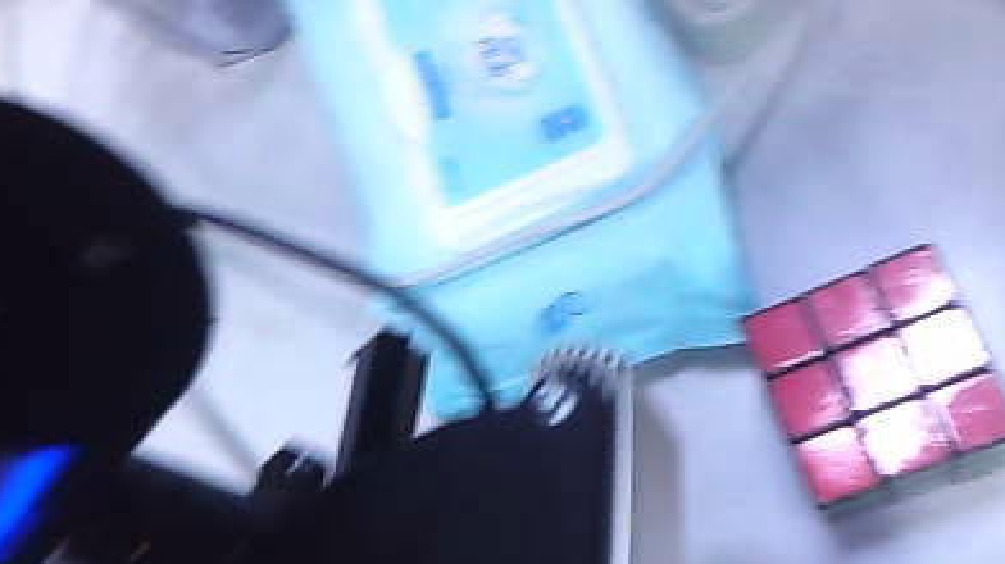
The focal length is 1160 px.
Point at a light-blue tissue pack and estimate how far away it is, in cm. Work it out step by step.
Position in the image: (501, 75)
Opposite edges: (345, 150), (672, 44)
Size in the image = sqrt((672 - 345)**2 + (150 - 44)**2) = 344 px
Actual size ~ 11.9 cm
Depth = focal length * actual size / size in the image = 1160 * 11.9 / 344 = 40.1 cm
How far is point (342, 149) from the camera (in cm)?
41.4
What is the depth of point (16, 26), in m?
0.53
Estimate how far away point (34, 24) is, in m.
0.53
